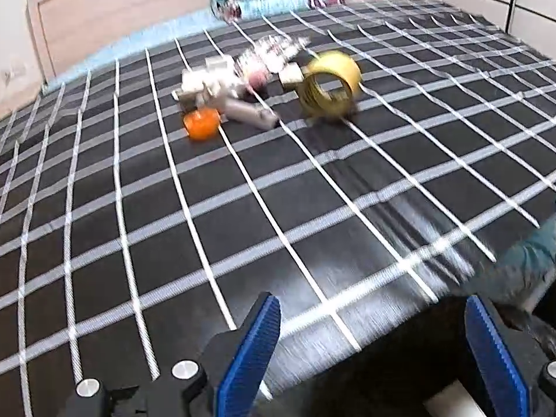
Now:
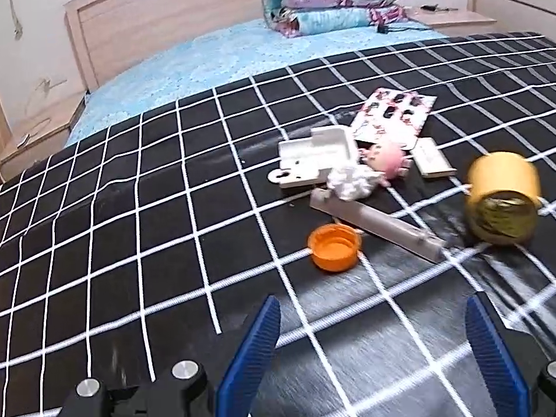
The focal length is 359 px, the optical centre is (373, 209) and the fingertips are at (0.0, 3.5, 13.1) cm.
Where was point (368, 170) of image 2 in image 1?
[238, 80]
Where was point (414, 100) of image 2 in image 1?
[292, 41]
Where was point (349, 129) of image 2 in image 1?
[232, 60]
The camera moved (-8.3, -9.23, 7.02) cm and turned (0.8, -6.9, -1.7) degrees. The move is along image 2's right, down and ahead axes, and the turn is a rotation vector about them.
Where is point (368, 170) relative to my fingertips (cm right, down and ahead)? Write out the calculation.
Same point in image 1: (238, 80)
Lens distortion: too large to triangulate
Depth by eye ≈ 25.2 cm
Right of the camera = (x − centre x) × depth ÷ focal length = (368 − 373) × 25.2 ÷ 359 = -0.4 cm
Down from the camera = (y − centre y) × depth ÷ focal length = (170 − 209) × 25.2 ÷ 359 = -2.7 cm
Offset = (right, down, depth) − fingertips = (-0.4, -2.7, 25.2) − (0.0, 3.5, 13.1) = (-0.4, -6.2, 12.1) cm
Would the fingertips close on that exact spot? no
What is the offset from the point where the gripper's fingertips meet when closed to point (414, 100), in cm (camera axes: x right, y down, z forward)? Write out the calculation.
Same point in image 1: (292, 41)
Lens distortion: too large to triangulate
Depth by eye ≈ 33.7 cm
Right of the camera ≈ 4.0 cm
Down from the camera ≈ -10.7 cm
Offset = (right, down, depth) − fingertips = (4.0, -10.7, 33.7) − (0.0, 3.5, 13.1) = (4.0, -14.2, 20.6) cm
Would the fingertips close on that exact spot? no
